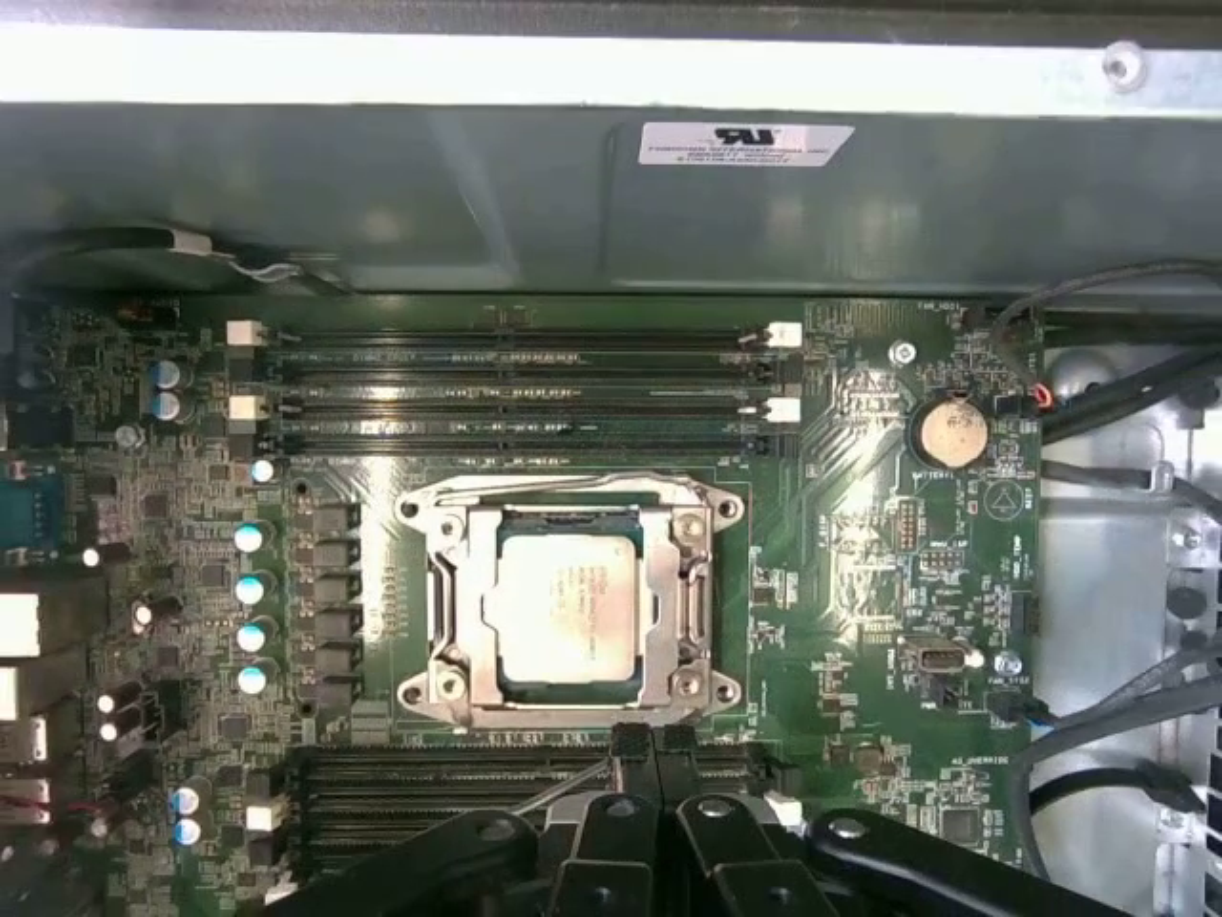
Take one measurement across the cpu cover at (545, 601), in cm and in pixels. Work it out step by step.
Real size ≈ 8.3 cm
Opposite edges: (426, 601), (711, 601)
Apparent size = 711 − 426 = 285 px
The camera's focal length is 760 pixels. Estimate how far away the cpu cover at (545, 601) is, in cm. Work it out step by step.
Depth = focal length × real size / apparent size = 760 × 8.3 / 285 = 22.1 cm
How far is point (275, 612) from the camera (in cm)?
22.5
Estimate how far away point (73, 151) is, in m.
0.123
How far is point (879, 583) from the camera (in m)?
0.231
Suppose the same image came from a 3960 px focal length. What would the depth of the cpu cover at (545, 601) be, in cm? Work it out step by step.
Depth = focal length × real size / apparent size = 3960 × 8.3 / 285 = 115.3 cm
